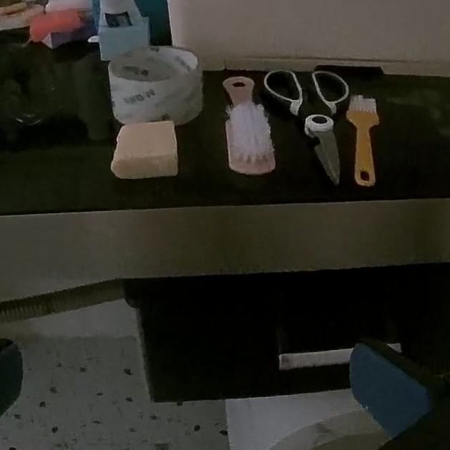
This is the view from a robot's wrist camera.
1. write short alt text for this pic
A dark tabletop holding a roll of tape, a beige block, two brushes and a pair of scissors, seen above two blue gripper tips.
2. I'm curious how wide the beige soap bar at (x=144, y=147) is. Use millimetres. Return JSON.
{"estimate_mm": 47}
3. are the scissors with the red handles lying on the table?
The scissors are on the table, but their handles are black and white, not red.
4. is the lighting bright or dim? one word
Dim
